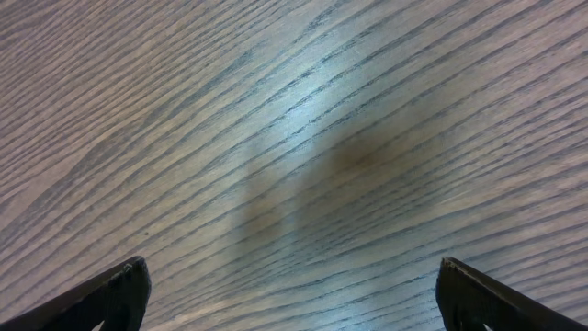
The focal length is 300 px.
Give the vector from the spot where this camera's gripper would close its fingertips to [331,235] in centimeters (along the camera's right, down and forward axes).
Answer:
(2.2, 0.5, 7.0)

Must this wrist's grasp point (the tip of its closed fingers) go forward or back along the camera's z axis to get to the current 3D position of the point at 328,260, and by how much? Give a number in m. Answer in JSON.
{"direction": "forward", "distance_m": 0.072}

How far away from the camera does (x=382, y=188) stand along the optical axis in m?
0.157

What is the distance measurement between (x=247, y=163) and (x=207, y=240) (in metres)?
0.054

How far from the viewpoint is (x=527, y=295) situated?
0.152 meters

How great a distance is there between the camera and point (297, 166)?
0.163m

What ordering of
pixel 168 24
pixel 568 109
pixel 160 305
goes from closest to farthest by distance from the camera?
pixel 568 109 → pixel 168 24 → pixel 160 305

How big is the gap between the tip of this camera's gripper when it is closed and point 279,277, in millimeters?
84

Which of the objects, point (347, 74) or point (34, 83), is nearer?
point (347, 74)

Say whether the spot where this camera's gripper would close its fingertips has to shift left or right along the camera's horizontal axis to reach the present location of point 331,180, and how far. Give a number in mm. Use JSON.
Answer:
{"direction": "right", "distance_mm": 22}

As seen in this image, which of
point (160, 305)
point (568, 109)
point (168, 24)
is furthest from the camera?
point (160, 305)

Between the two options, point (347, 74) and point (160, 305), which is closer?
point (347, 74)

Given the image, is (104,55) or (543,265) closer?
(543,265)

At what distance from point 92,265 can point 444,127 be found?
8.99 inches

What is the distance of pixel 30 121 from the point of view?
18.8cm

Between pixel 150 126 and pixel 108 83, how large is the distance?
0.036 m

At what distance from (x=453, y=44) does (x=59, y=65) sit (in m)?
0.222

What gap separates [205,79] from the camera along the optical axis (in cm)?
16.5

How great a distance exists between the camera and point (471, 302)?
0.077m

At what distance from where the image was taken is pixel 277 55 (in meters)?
0.157

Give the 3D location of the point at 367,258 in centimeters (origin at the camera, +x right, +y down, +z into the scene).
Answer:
(4.2, 5.2, 16.3)

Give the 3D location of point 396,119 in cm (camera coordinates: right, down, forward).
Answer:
(5.4, -2.3, 15.2)

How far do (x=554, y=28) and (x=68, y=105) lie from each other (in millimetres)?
263

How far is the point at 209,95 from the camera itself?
16.6 centimetres

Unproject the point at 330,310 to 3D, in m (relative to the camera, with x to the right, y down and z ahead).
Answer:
(0.022, 0.084, 0.171)

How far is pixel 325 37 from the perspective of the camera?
152 mm

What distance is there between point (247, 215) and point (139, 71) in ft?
0.342
